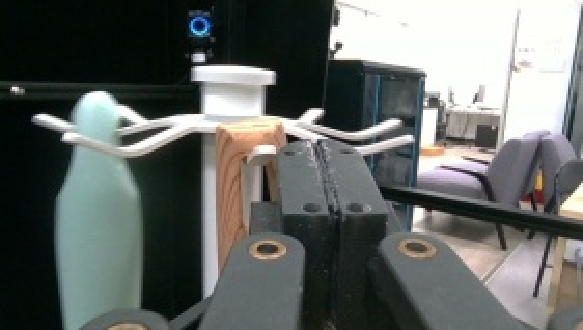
The z-distance from the camera to the spot at pixel column 150, row 227 is 1.35 metres.
The estimated distance from the spot at pixel column 359, row 21 to the spot at pixel column 359, row 121 is 3.90 metres.
From the look of it, the spot at pixel column 202, row 46 is 1.35 metres from the camera.
The depth of the spot at pixel column 359, row 121 is 1.52 metres.
